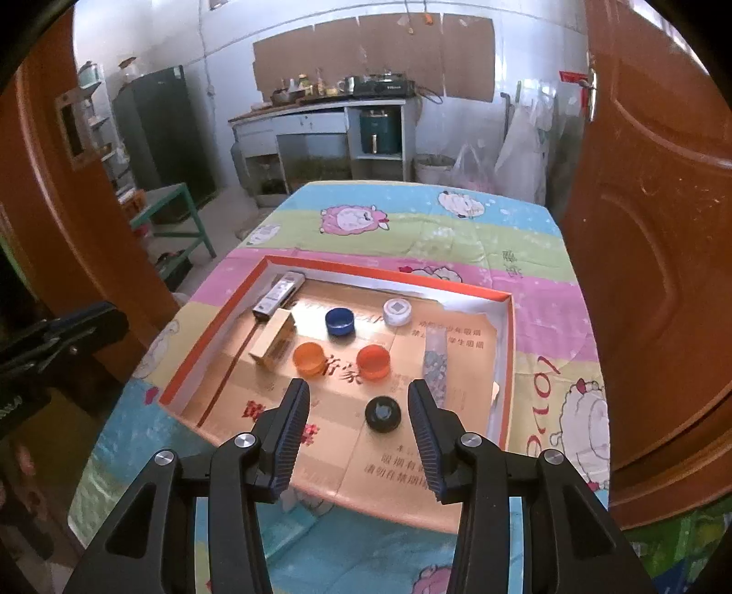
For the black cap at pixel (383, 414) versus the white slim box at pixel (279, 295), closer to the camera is the black cap.
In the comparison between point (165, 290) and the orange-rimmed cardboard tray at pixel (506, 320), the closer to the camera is the orange-rimmed cardboard tray at pixel (506, 320).
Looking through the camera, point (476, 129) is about 1.48 m away.
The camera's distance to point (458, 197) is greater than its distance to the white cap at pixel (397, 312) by 0.21 m.
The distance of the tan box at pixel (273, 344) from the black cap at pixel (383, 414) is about 0.13 m.
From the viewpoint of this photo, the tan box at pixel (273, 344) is 0.27 m away.
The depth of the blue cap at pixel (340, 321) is 0.28 m.
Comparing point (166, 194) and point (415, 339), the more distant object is point (166, 194).
